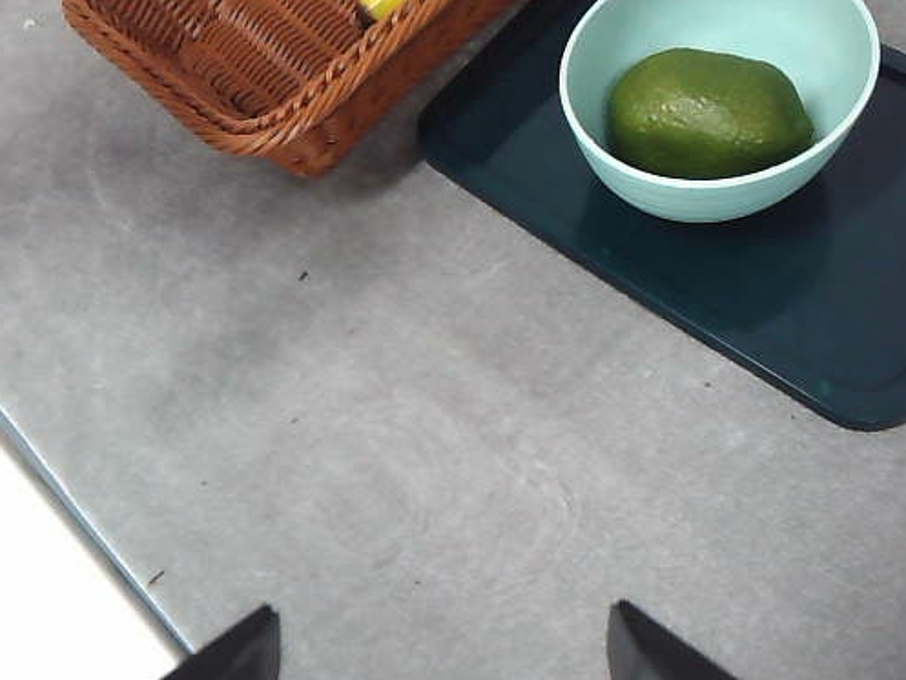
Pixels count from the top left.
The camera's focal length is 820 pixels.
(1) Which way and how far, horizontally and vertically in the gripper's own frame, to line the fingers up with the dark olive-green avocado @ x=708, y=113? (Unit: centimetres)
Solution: Right 10.4 cm; up 7.2 cm
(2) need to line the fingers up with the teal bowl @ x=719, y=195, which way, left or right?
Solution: Right
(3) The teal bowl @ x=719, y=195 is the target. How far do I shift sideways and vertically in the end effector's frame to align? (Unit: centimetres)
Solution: Right 10.4 cm; up 4.3 cm
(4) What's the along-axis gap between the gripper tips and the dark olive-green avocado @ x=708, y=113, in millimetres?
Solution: 244 mm
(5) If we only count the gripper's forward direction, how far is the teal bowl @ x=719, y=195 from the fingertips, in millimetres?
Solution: 216 mm
